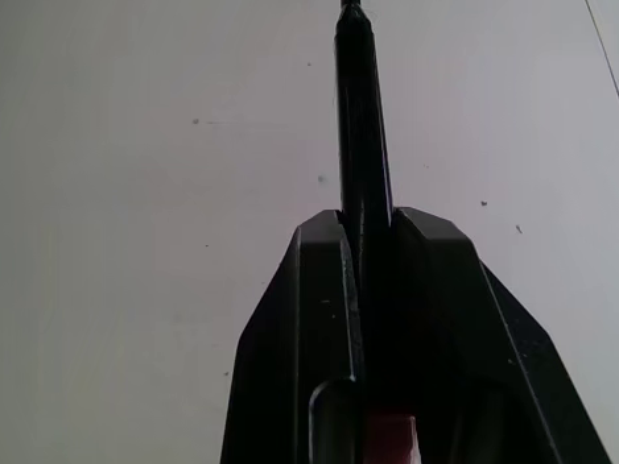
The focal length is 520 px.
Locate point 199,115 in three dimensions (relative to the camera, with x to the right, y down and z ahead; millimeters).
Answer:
(-46, -49, 215)

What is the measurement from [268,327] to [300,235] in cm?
1.9

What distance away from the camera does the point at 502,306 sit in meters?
0.067

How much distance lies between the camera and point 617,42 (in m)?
0.312

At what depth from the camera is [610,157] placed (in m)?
0.280

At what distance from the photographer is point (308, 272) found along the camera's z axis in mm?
71

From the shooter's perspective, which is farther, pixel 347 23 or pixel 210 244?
pixel 210 244

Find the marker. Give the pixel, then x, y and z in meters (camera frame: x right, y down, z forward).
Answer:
(362,110), at (0.010, -0.023, 0.097)

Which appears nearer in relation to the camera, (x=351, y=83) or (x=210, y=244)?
(x=351, y=83)

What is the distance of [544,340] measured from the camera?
0.216 feet

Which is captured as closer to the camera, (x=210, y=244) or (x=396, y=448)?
(x=396, y=448)

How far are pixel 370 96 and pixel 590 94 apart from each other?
0.818 feet

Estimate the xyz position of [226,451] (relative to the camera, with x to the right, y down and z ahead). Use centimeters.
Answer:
(-0.9, 2.3, 5.7)

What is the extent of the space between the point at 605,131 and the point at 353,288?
0.897 ft

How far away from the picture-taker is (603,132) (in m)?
0.285

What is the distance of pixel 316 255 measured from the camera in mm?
74

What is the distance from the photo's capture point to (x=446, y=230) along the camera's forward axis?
0.079m

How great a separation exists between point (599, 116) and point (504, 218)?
0.105m
